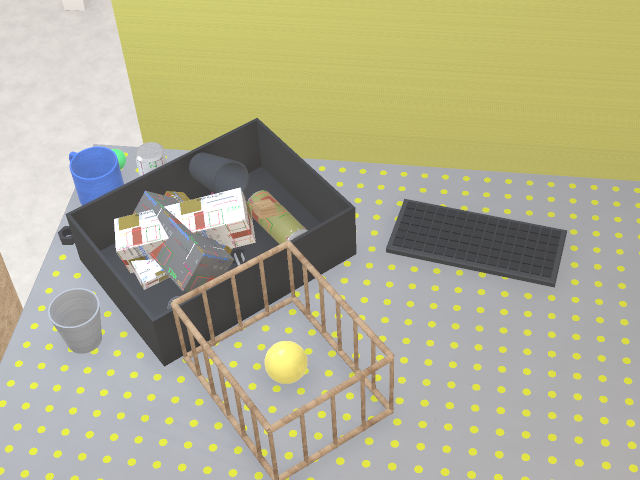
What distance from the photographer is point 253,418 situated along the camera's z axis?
1.505 metres

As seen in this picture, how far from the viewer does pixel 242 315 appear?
1.773 meters

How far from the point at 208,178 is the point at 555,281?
0.626 meters

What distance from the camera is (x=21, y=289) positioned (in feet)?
9.913

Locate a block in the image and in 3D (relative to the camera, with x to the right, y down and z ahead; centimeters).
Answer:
[264,208], at (-9.8, -5.6, 184.5)

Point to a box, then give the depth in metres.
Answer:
[196, 215], 1.751 metres

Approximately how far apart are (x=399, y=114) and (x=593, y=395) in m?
0.861

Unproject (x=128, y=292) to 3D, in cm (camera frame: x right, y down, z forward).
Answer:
(-30.8, 8.4, 168.2)

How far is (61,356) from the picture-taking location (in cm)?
174.8

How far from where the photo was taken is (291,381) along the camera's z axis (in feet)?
5.449

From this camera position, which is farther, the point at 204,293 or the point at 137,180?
the point at 137,180

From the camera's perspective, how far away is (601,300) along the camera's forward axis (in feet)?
5.837

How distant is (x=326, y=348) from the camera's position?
1.735m

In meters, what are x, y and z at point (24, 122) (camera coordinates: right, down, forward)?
(-0.996, -0.396, 3.524)

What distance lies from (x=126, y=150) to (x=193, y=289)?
495mm

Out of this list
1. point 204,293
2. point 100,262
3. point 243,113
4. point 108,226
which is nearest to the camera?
point 204,293

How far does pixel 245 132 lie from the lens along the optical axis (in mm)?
1950

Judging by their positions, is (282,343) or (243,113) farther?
(243,113)
